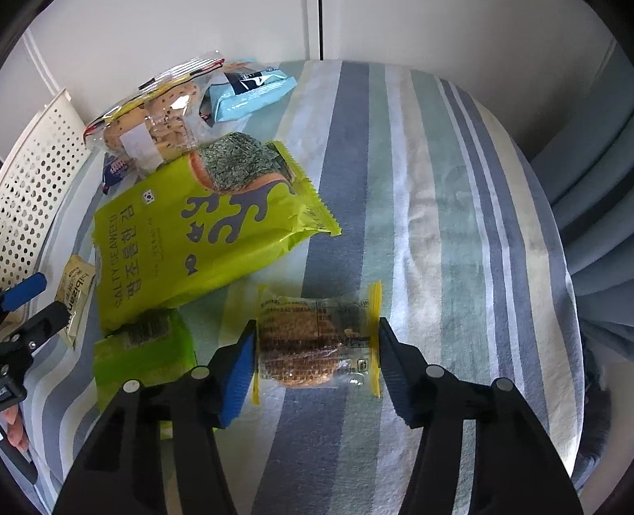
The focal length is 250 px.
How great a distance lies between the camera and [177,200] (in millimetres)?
114

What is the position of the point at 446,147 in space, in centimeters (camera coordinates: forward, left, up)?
(17.0, -10.7, 9.1)

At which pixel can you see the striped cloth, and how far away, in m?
[419,196], 0.152 m

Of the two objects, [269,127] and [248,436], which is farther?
[269,127]

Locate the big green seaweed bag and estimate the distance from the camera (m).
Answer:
(198, 233), 0.107 m

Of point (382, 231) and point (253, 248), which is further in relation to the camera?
point (382, 231)

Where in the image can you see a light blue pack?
(250,92)

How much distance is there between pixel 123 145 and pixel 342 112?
0.552 ft

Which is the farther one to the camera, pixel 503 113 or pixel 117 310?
pixel 503 113

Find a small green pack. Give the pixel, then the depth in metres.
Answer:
[143, 345], 0.093 metres

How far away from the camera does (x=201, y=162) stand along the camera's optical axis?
0.397ft

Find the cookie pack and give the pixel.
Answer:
(317, 343)

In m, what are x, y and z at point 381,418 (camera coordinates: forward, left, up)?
(0.099, -0.031, -0.078)

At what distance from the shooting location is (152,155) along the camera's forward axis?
10.0 centimetres

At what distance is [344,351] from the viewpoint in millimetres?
100

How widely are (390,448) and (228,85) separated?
0.844 ft

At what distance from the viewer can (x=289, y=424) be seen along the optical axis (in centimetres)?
10.0

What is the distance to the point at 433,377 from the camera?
0.226 ft

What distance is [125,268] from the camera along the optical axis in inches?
3.93

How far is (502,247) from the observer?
137mm
